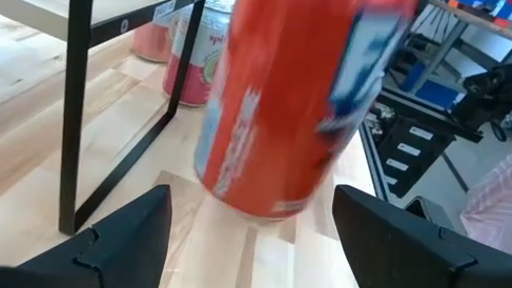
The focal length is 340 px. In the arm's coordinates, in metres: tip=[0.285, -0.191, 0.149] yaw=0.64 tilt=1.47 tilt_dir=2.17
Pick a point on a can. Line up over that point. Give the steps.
Can: at (157, 42)
Spot straight below the gripper: below the image
Gap right in the image ≈ -0.085 m
Gap up in the image ≈ 0.405 m
Image right, in the arm's axes = (cos(yaw), sin(yaw)) = (cos(0.64), sin(0.64)) = (0.802, 0.597)
Image up, in the arm's axes = (-sin(yaw), cos(yaw)) = (-0.597, 0.802)
Move = gap right × image right + gap up × image up = -0.085 × (0.802, 0.597) + 0.405 × (-0.597, 0.802) = (-0.310, 0.274) m
Target = tip + move = (0.285, -0.191) + (-0.310, 0.274) = (-0.025, 0.083) m
Length of the move = √((-0.310)² + 0.274²) = 0.414 m
Lined up to begin with (within 0.02 m)? 0.414 ≥ 0.02, so no
